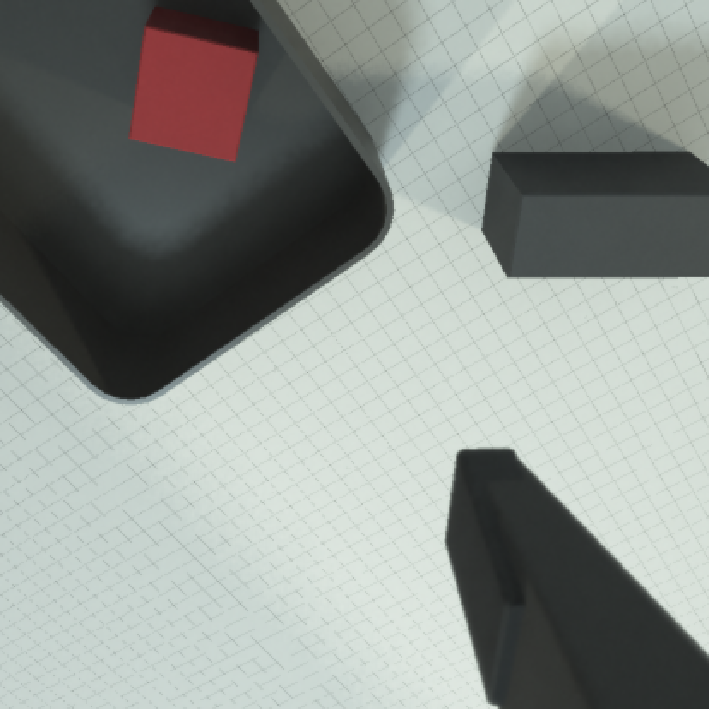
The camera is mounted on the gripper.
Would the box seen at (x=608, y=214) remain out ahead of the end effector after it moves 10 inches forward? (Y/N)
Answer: N
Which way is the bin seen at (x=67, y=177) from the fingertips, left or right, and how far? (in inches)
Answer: 2.4 inches left
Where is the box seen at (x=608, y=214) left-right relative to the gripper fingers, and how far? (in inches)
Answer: 5.1 inches right
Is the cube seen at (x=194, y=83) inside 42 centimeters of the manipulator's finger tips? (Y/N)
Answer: Y
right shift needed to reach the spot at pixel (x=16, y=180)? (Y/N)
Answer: N
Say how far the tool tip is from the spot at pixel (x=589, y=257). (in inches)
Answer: around 9.5 inches
